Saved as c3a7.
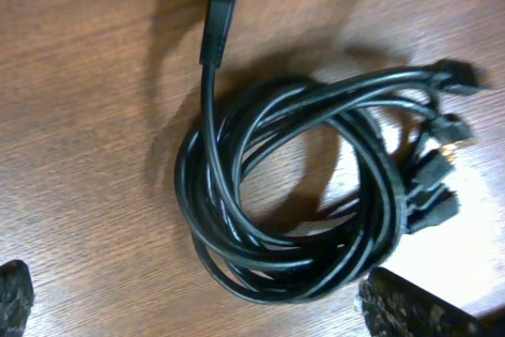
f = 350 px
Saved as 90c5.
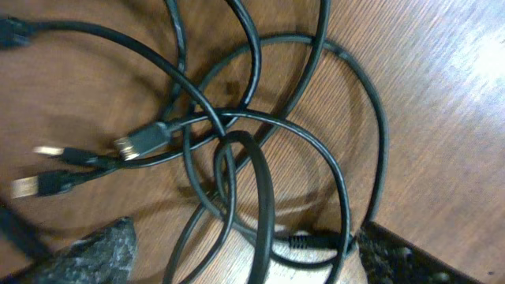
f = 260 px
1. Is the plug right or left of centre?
Left.
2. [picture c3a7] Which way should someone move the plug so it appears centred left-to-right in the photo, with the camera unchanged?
Left.
